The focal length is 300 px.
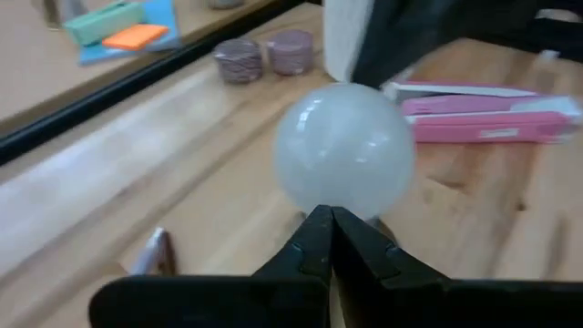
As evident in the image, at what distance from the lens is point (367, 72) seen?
0.118 metres

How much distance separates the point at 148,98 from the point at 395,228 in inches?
13.32

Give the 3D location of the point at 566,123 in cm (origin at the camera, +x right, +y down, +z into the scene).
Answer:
(24.9, -4.0, 26.7)

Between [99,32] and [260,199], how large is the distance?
0.429 m

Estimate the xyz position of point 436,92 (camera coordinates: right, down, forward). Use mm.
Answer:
(152, -79, 313)

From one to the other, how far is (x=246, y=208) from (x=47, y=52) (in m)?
0.487

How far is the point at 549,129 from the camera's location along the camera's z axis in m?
0.274

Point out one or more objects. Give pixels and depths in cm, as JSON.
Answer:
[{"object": "lightbulb", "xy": [344, 149], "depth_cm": 10.8}]

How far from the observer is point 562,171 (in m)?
0.268

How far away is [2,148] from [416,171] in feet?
1.397

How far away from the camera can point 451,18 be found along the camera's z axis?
4.34 inches

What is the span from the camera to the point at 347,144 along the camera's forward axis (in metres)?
0.108

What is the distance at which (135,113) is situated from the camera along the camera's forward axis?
0.362 meters

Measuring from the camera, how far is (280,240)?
23.5 cm

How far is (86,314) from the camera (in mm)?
204

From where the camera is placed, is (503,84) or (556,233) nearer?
(556,233)

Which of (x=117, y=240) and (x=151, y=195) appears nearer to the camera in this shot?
(x=117, y=240)

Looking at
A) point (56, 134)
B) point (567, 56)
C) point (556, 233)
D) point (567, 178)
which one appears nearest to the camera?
point (556, 233)
